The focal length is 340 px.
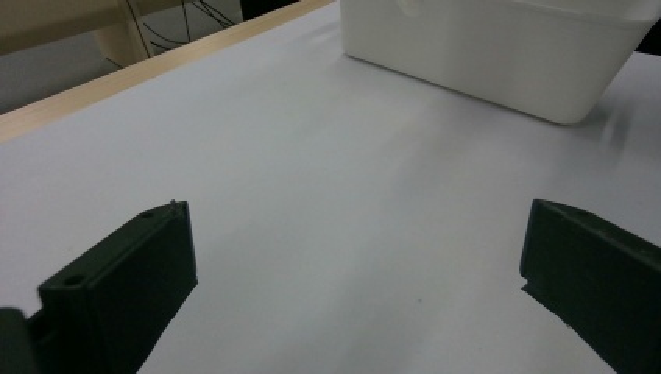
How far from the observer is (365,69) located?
396mm

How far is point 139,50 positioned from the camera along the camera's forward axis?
5.236ft

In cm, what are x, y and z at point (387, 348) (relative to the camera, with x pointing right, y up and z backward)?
(3.0, -8.5, -17.7)

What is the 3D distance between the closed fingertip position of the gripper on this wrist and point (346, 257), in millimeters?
109

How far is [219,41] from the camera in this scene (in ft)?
1.606

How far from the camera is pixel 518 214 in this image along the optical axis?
0.243m

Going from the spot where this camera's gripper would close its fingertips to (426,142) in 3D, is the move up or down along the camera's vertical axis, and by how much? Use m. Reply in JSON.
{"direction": "up", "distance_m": 0.047}

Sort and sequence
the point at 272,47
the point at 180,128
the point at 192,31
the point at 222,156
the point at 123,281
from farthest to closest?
the point at 192,31, the point at 272,47, the point at 180,128, the point at 222,156, the point at 123,281

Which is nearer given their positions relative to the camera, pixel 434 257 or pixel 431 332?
pixel 431 332

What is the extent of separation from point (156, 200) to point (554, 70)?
33.6 centimetres

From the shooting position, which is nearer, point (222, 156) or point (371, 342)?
point (371, 342)

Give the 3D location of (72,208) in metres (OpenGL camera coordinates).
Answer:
(-0.186, -0.015, -0.241)

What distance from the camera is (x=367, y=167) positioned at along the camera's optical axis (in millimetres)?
276

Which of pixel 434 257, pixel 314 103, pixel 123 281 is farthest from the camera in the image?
pixel 314 103

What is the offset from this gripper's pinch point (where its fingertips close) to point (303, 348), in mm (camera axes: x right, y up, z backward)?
(-24, -77, -63)

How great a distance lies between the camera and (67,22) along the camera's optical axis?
4.412ft

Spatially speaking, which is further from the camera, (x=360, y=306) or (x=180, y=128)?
(x=180, y=128)

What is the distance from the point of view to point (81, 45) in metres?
2.027

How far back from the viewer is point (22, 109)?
1.193 ft

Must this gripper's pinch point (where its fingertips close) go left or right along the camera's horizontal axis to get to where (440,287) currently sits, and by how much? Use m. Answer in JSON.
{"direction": "right", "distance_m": 0.056}

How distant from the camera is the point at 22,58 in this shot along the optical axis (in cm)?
190.2

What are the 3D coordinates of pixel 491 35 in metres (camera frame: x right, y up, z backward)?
(0.141, 0.134, -0.295)

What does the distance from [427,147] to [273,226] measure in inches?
5.99

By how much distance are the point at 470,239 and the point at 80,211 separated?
0.273m

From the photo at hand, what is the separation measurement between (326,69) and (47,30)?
1.505 meters

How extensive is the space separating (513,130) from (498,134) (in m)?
0.019

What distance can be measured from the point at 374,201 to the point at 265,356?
127mm
